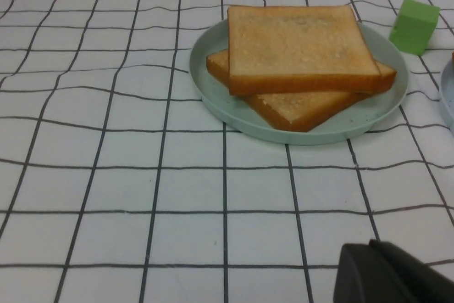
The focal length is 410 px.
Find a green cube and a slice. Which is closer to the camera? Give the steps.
Green cube: pixel (415, 24), depth ≈ 38.1 cm
Slice: pixel (299, 51), depth ≈ 34.0 cm
Comparison: 34.0 < 38.1
Closer: slice
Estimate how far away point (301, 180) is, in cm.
29.5
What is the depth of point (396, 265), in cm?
10.2
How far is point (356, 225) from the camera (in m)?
0.27
